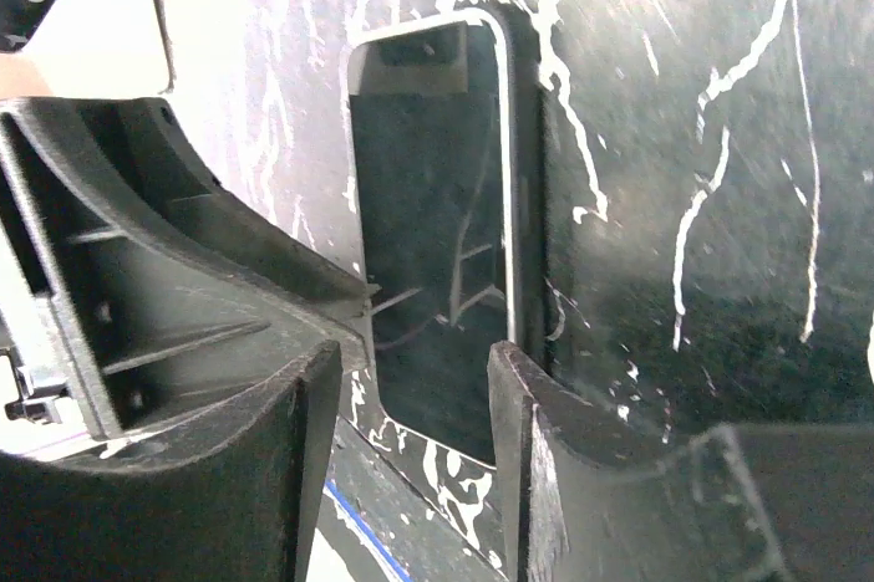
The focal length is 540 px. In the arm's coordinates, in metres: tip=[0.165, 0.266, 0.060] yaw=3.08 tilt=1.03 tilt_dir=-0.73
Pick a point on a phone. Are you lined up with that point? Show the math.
Phone: pixel (448, 168)
Going straight down, the gripper lands at: (503, 323)
Error right in the image: about -0.023 m
Error up in the image: about 0.046 m
Image right, in the arm's axes = (cos(yaw), sin(yaw)) = (cos(3.08), sin(3.08)) = (-0.998, 0.062)
Image up, in the arm's axes = (-sin(yaw), cos(yaw)) = (-0.062, -0.998)
Move = error right * image right + error up * image up = -0.023 * (-0.998, 0.062) + 0.046 * (-0.062, -0.998) = (0.020, -0.047) m
Target = tip + move = (0.165, 0.266) + (0.020, -0.047) = (0.185, 0.219) m
Distance to move = sqrt(0.020^2 + (-0.047)^2) = 0.051 m
Lined up (within 0.02 m)? 0.051 >= 0.02, so no
